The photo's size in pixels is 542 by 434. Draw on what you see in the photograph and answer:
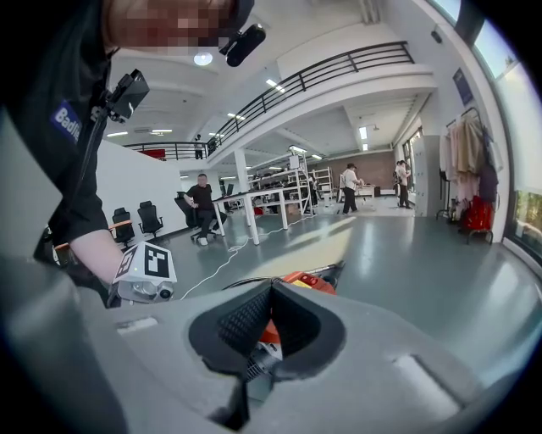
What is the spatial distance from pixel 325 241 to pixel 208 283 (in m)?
1.337

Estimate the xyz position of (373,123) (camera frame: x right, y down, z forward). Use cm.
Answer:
(313.7, -286.7, 279.4)

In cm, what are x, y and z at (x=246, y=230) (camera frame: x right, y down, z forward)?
(-53.1, 30.2, 253.5)

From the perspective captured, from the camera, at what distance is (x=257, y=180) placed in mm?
3638

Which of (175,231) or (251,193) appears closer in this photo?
(251,193)

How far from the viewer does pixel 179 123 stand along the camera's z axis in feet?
16.557

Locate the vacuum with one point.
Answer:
(306, 281)

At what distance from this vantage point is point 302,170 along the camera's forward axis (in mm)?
3072

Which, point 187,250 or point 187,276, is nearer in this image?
point 187,276

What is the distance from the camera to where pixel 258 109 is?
3079mm

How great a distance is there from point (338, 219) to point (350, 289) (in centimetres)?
170.4

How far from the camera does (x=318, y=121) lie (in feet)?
10.288

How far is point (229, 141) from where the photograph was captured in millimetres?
3804

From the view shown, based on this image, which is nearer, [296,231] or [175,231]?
[296,231]

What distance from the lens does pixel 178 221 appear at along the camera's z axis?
3.325 m

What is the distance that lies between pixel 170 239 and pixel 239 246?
2.413 m

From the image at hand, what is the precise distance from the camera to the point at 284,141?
4317 mm

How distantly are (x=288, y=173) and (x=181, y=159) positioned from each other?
4.538 metres
